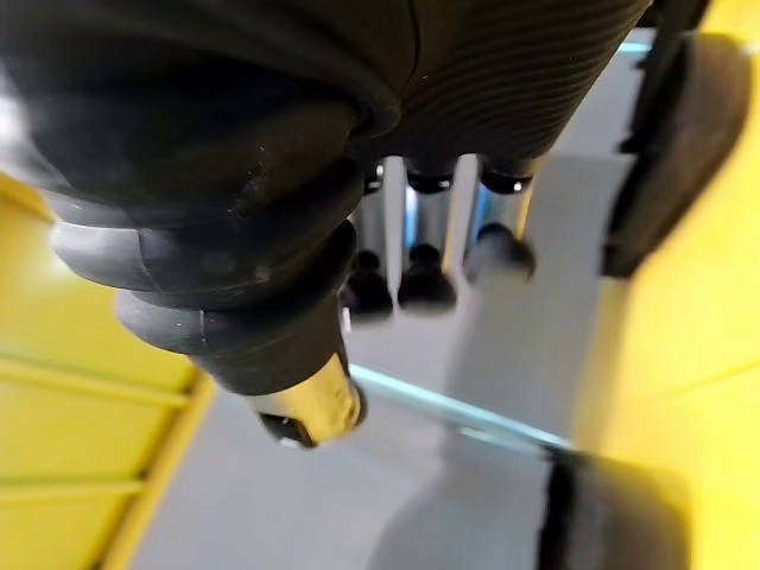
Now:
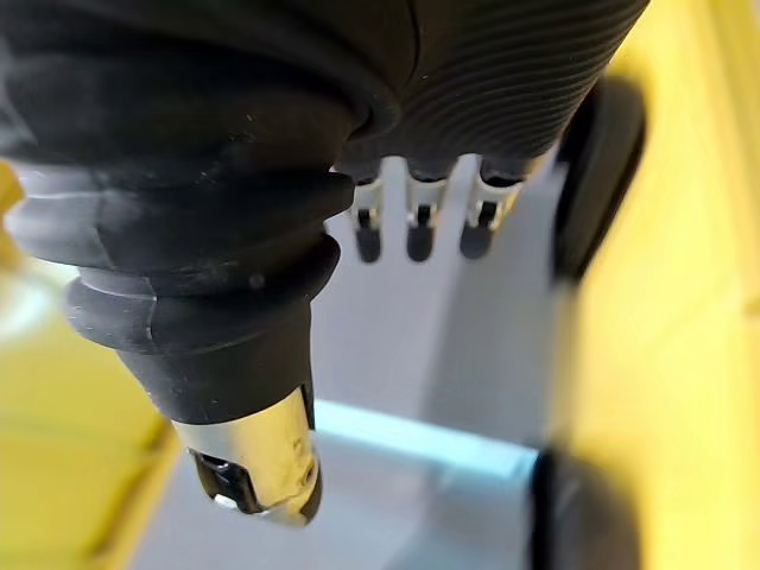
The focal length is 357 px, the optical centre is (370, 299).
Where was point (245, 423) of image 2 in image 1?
on the gripper
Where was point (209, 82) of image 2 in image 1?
on the gripper
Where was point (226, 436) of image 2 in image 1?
on the gripper
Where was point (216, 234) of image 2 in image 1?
on the gripper
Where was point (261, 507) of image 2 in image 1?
on the gripper
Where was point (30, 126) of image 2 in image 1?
on the gripper
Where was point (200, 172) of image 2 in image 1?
on the gripper
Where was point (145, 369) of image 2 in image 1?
on the gripper
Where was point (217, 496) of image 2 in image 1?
on the gripper
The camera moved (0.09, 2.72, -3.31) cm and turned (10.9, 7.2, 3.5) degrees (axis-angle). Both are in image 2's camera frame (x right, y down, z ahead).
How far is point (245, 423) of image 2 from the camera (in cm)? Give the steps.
In image 1: it moves with the camera, so can't triangulate
Depth by eye ≈ 7.5 cm
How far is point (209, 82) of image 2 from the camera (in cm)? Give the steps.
In image 1: it moves with the camera, so can't triangulate
Depth by eye ≈ 3.7 cm
